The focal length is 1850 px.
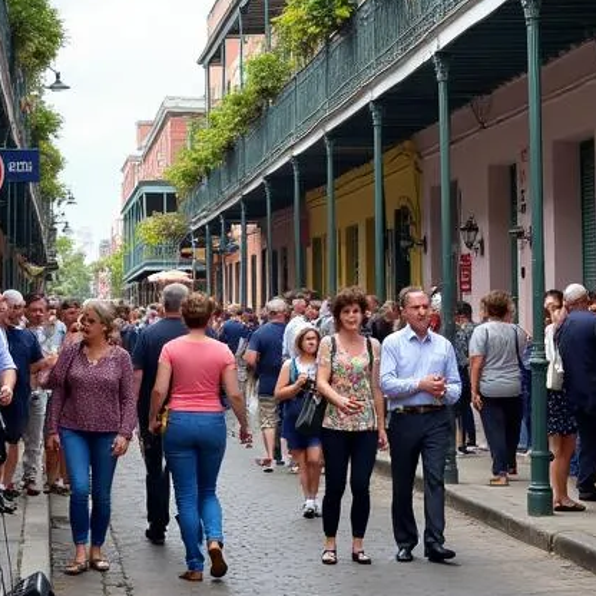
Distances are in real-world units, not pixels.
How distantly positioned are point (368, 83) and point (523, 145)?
208 centimetres

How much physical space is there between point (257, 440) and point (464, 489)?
877cm

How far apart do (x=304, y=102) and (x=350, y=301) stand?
17.5 m

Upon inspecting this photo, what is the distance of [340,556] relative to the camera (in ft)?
40.9

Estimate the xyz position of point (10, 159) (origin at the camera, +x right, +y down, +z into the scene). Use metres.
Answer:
(-2.85, -1.37, 18.32)

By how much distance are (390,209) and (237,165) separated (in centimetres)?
942

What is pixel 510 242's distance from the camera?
2436 cm

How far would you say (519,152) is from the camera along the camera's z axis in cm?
2295

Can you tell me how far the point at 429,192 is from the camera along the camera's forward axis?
93.3 ft

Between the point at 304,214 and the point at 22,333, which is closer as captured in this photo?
the point at 22,333

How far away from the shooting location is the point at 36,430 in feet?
53.6

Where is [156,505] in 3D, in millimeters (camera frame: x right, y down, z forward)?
(-1020, 1488, 13572)

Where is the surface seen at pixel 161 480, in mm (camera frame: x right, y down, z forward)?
(-990, 1314, 13565)

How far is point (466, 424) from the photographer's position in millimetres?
19560

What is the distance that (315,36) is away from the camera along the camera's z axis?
2643 cm

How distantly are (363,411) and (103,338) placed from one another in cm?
172

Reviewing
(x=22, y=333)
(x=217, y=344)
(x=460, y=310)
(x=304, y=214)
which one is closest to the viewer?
(x=217, y=344)

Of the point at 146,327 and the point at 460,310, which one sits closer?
the point at 146,327

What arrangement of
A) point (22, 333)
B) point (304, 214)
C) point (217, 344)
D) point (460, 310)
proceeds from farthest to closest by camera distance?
point (304, 214), point (460, 310), point (22, 333), point (217, 344)

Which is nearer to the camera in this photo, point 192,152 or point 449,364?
point 449,364

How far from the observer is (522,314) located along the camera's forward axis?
2339 centimetres

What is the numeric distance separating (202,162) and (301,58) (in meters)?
16.1

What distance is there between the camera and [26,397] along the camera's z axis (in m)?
14.9
